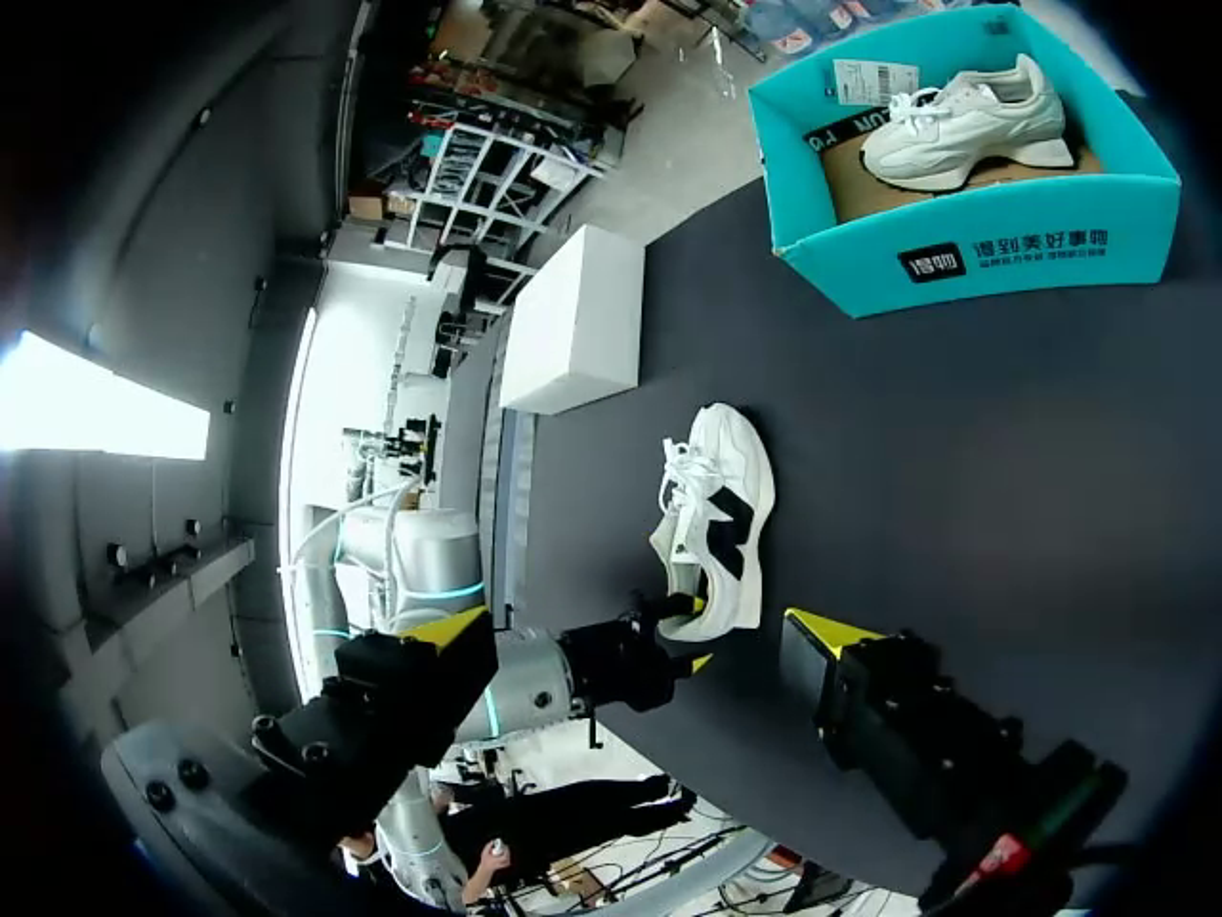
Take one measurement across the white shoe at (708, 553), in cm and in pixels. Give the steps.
True span ~ 27.9 cm
Opposite edges: (698, 640), (727, 405)
Apparent span = sqrt((727 - 698)**2 + (640 - 405)**2) = 237 px
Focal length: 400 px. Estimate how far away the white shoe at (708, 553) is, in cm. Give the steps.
Depth = focal length * true span / apparent span = 400 * 27.9 / 237 = 47.1 cm
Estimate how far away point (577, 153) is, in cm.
253.1
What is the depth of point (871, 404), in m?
0.367
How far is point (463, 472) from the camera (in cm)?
186.2
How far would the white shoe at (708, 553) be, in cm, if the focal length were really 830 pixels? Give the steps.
Depth = focal length * true span / apparent span = 830 * 27.9 / 237 = 97.7 cm
